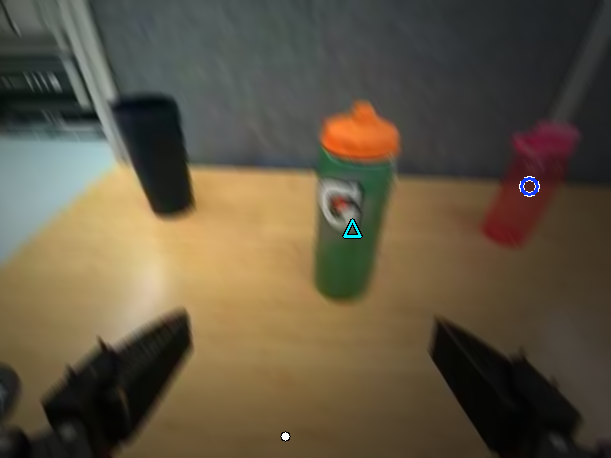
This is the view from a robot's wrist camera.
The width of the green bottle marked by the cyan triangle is 2.6 inches.
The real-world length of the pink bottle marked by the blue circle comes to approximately 6.8 inches.
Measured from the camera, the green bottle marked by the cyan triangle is 11.9 inches away.
